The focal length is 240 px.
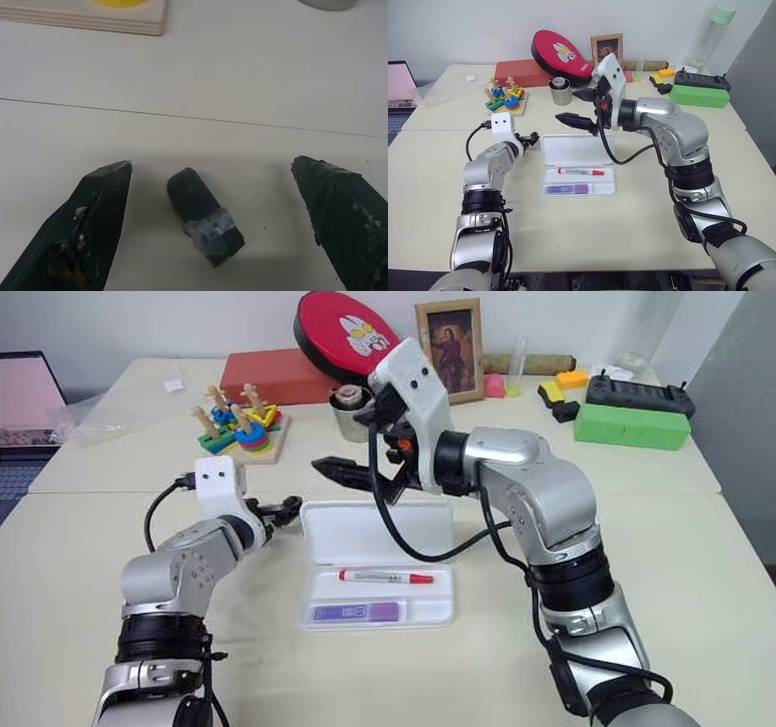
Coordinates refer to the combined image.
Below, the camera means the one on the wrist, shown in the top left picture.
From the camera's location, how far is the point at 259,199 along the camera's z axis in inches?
4.34

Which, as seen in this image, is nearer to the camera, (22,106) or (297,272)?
(297,272)

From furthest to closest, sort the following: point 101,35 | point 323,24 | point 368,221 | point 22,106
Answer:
point 323,24 → point 101,35 → point 22,106 → point 368,221

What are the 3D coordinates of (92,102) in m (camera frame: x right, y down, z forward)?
(-0.057, -0.025, 0.133)

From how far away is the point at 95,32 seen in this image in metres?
0.165

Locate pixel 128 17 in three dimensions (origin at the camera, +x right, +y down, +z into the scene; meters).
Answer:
(-0.044, -0.087, 0.159)

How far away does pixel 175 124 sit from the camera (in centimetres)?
13.1

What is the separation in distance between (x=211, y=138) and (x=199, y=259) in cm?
5.9

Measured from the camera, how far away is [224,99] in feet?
0.472

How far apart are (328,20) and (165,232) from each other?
0.725ft

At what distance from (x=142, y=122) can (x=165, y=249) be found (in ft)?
0.216

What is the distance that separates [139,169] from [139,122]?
0.094 ft

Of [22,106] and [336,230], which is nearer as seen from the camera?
[336,230]

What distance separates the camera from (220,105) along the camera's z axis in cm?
14.1

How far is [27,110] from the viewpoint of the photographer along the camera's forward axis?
0.416 feet

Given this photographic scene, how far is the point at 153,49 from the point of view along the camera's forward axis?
0.162 meters

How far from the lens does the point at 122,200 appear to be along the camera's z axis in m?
0.090
